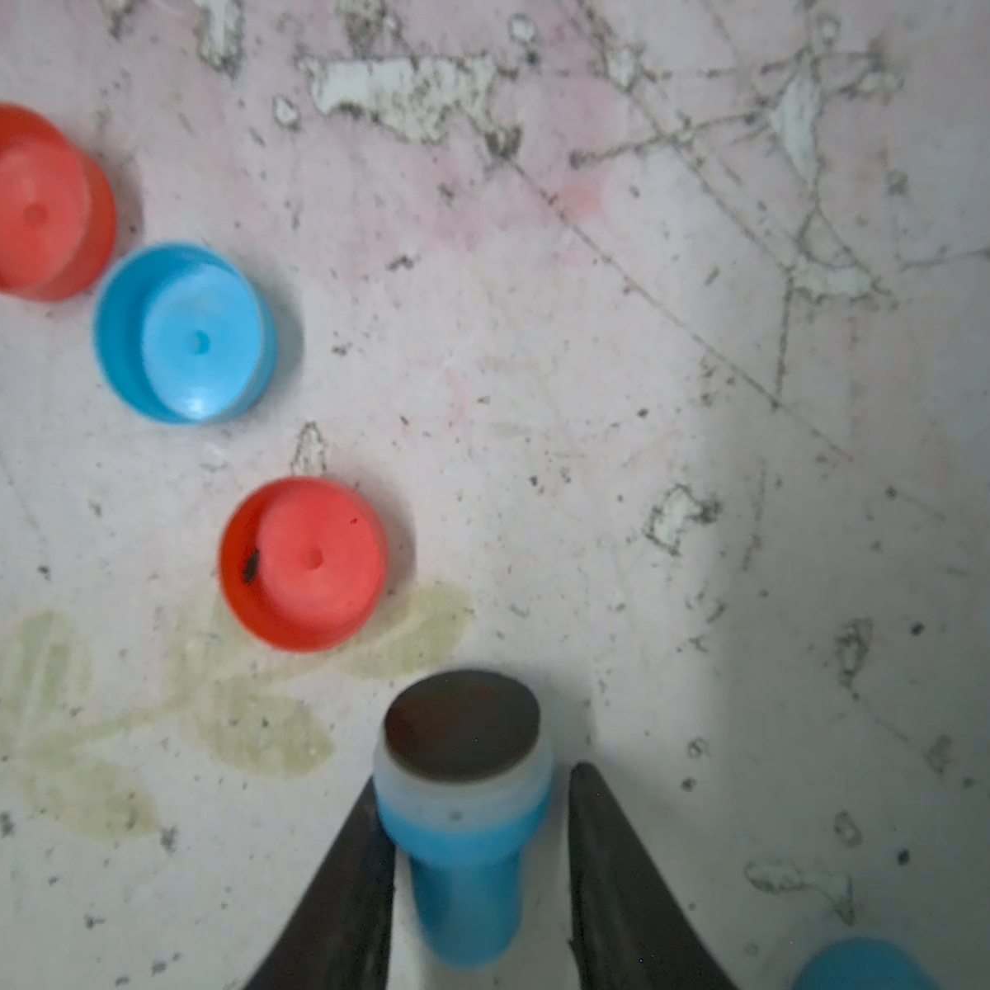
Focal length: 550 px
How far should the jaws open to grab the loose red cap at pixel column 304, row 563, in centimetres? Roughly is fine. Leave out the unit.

3

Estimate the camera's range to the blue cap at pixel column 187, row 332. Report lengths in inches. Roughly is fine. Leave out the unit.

4

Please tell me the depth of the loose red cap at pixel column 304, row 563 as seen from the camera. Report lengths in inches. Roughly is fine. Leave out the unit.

4

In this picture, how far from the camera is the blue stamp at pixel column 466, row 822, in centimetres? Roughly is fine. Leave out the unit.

7

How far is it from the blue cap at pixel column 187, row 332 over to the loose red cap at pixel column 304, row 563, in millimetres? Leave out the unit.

40

